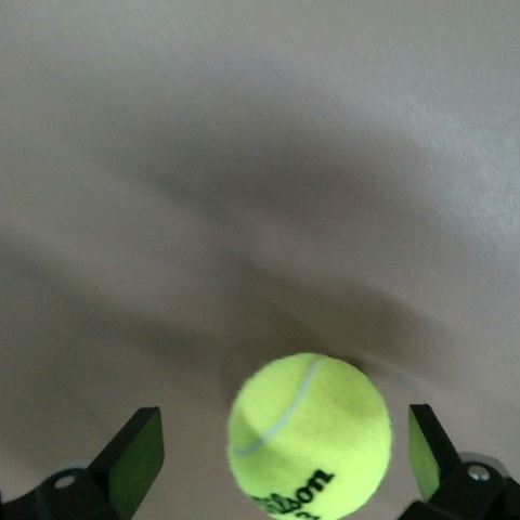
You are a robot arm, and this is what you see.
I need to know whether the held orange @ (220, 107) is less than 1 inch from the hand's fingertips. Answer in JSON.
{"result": null}
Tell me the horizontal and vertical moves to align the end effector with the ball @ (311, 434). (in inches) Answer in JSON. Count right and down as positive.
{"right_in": 0.4, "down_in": 0.1}
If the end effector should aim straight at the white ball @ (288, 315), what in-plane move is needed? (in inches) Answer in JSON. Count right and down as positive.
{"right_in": null, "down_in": null}
